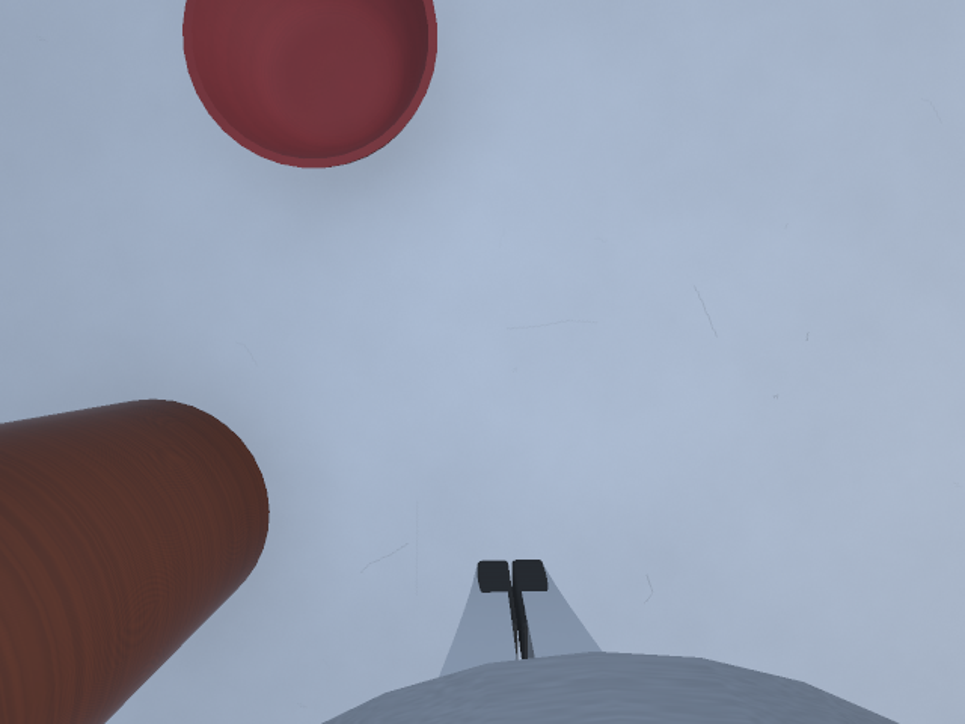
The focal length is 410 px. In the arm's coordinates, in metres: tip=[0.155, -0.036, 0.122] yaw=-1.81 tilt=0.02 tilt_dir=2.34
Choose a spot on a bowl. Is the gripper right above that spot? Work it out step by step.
Bowl: at (311, 73)
Where the gripper would land: (499, 481)
Error right in the image ≈ -0.068 m
Error up in the image ≈ 0.158 m
Image right, in the arm's axes = (cos(yaw), sin(yaw)) = (cos(-1.81), sin(-1.81)) = (-0.237, -0.972)
Image up, in the arm's axes = (-sin(yaw), cos(yaw)) = (0.972, -0.237)
Move = error right × image right + error up × image up = -0.068 × (-0.237, -0.972) + 0.158 × (0.972, -0.237) = (0.170, 0.029) m
New position = tip + move = (0.155, -0.036) + (0.170, 0.029) = (0.325, -0.007) m
Length of the move = √(0.170² + 0.029²) = 0.172 m
Lined up (within 0.02 m)? 0.172 ≥ 0.02, so no
